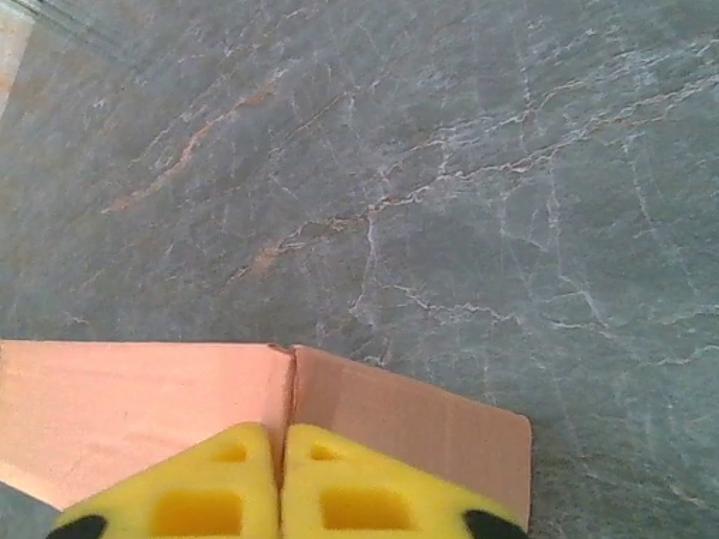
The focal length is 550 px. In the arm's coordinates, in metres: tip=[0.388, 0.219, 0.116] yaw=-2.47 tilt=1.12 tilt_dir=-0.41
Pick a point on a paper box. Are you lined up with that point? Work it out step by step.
Paper box: at (132, 405)
Where the gripper would land if lowered vertically: (501, 475)
Gap right in the picture ≈ -0.039 m
Gap up in the picture ≈ 0.012 m
Picture right, in the arm's axes = (cos(yaw), sin(yaw)) = (cos(-2.47), sin(-2.47)) = (-0.783, -0.622)
Picture up, in the arm's axes = (-sin(yaw), cos(yaw)) = (0.622, -0.783)
Move = gap right × picture right + gap up × picture up = -0.039 × (-0.783, -0.622) + 0.012 × (0.622, -0.783) = (0.038, 0.015) m
New position = tip + move = (0.388, 0.219) + (0.038, 0.015) = (0.426, 0.234) m
Length of the move = √(0.038² + 0.015²) = 0.041 m
Lined up (within 0.02 m)? 0.041 ≥ 0.02, so no
